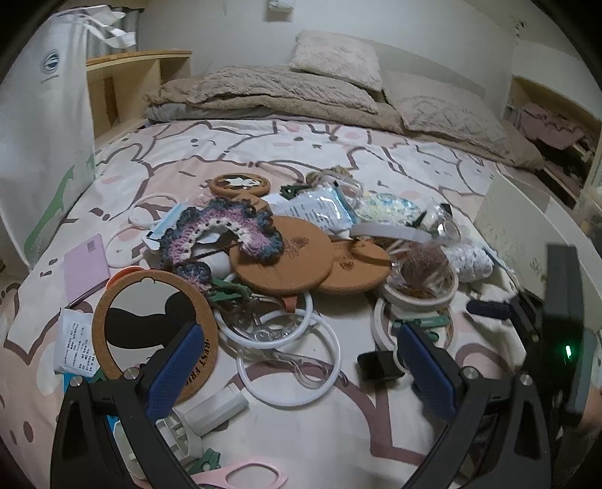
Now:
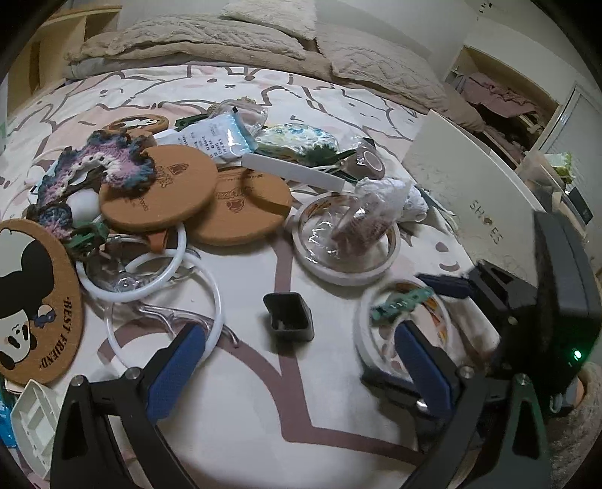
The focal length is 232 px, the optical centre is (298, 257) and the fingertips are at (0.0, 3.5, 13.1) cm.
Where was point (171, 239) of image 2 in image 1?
[299, 300]
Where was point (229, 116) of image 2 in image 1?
[331, 190]
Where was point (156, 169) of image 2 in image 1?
[283, 242]
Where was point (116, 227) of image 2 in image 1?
[253, 288]
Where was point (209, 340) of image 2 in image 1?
[328, 380]
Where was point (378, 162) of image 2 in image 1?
[455, 231]
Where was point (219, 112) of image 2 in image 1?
[320, 182]
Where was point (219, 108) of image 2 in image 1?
[319, 177]
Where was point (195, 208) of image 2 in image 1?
[319, 279]
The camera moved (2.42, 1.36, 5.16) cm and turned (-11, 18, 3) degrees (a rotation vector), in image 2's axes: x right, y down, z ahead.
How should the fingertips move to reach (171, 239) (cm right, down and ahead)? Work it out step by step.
Match in image 1: (299, 300)
Lens distortion: too large to triangulate
Depth ≈ 13.4 cm
Right of the camera ≈ -8.3 cm
Down from the camera ≈ -1.2 cm
From the fingertips = (right, down, depth) − fingertips = (-8.3, -1.2, 13.4) − (0.0, 3.5, 13.1) = (-8.3, -4.7, 0.3) cm
If I closed now, would that point be between the fingertips? no
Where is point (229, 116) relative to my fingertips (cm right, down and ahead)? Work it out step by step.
Match in image 1: (331, 190)
Lens distortion: too large to triangulate
Depth ≈ 19.7 cm
Right of the camera ≈ -7.1 cm
Down from the camera ≈ -14.5 cm
From the fingertips = (right, down, depth) − fingertips = (-7.1, -14.5, 19.7) − (0.0, 3.5, 13.1) = (-7.1, -18.0, 6.6) cm
If I closed now, would that point be between the fingertips? no
